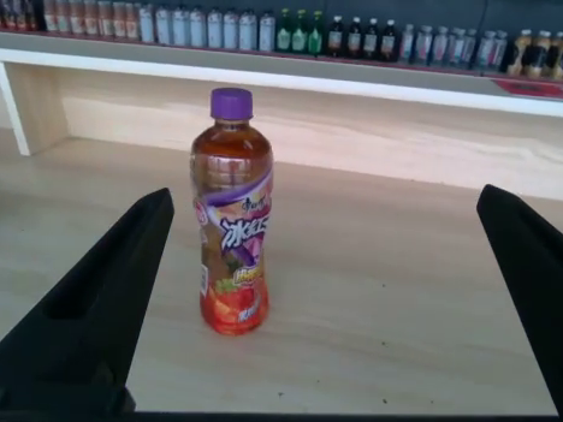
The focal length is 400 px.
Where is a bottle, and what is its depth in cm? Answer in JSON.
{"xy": [232, 160], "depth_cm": 27.2}
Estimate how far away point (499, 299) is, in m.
0.448
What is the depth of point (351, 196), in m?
0.626
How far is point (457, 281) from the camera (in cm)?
47.0
